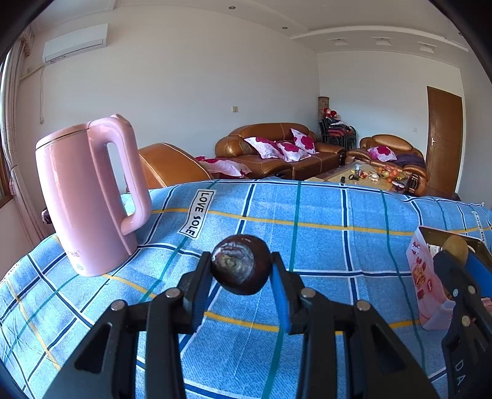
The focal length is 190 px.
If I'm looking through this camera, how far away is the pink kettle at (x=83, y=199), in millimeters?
184 millimeters.
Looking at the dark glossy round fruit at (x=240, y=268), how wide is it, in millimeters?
37 millimeters.
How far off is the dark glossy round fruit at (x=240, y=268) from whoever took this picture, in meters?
0.101 meters.
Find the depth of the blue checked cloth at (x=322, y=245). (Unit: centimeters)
24.2 centimeters.
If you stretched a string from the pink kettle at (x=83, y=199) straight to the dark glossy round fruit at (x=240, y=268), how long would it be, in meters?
0.226 meters.
